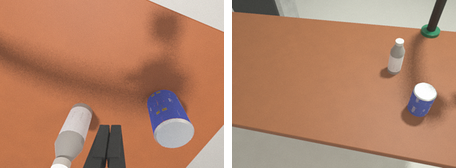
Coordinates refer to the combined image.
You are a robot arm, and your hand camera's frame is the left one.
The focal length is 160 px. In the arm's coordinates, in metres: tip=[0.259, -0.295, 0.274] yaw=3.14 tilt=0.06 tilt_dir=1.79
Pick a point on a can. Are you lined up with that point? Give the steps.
Can: pixel (169, 120)
Where the gripper would land: (119, 43)
Offset right in the picture ~ 0.088 m
Offset up in the picture ~ -0.109 m
Picture right, in the arm's axes = (cos(yaw), sin(yaw)) = (cos(3.14), sin(3.14)) = (-1.000, 0.002)
Picture up, in the arm's axes = (-sin(yaw), cos(yaw)) = (-0.002, -1.000)
Move = offset right * picture right + offset up * picture up = 0.088 * (-1.000, 0.002) + (-0.109) * (-0.002, -1.000) = (-0.088, 0.109) m
New position = tip + move = (0.259, -0.295) + (-0.088, 0.109) = (0.171, -0.186) m
Length of the move = sqrt((-0.088)**2 + 0.109**2) = 0.140 m
Lined up (within 0.02 m)? 0.140 >= 0.02, so no
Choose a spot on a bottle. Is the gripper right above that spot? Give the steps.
Bottle: pixel (71, 138)
Where the gripper would land: (119, 43)
Offset right in the picture ~ -0.089 m
Offset up in the picture ~ -0.149 m
Picture right, in the arm's axes = (cos(yaw), sin(yaw)) = (cos(3.14), sin(3.14)) = (-1.000, 0.002)
Picture up, in the arm's axes = (-sin(yaw), cos(yaw)) = (-0.002, -1.000)
Move = offset right * picture right + offset up * picture up = -0.089 * (-1.000, 0.002) + (-0.149) * (-0.002, -1.000) = (0.089, 0.149) m
New position = tip + move = (0.259, -0.295) + (0.089, 0.149) = (0.348, -0.146) m
Length of the move = sqrt(0.089**2 + 0.149**2) = 0.174 m
Lined up (within 0.02 m)? 0.174 >= 0.02, so no
